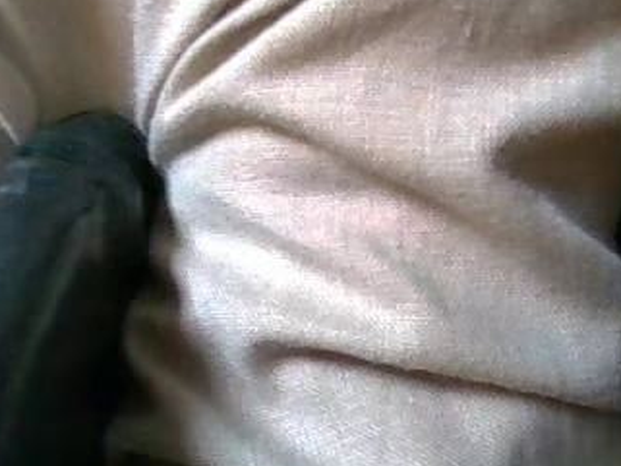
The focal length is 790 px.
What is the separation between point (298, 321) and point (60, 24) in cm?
4.1

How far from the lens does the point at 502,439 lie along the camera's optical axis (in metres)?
0.07

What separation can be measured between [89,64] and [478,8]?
0.142 feet

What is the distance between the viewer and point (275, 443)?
0.07m

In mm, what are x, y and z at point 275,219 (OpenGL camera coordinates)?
(-3, 1, -74)

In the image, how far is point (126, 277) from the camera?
78mm

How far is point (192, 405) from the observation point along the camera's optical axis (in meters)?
0.07

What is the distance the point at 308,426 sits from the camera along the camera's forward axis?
0.07 meters

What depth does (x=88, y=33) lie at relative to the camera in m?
0.08

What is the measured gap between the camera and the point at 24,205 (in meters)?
0.07

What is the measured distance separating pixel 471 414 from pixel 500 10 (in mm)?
35

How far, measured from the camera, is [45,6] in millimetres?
82

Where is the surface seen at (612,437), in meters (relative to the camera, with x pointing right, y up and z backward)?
(0.029, -0.020, -0.073)

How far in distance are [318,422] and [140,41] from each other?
0.04 m

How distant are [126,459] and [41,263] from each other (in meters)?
0.02

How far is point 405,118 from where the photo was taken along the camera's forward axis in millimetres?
68

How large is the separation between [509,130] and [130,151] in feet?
0.13

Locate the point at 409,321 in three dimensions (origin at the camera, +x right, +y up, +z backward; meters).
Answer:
(0.009, -0.008, -0.067)
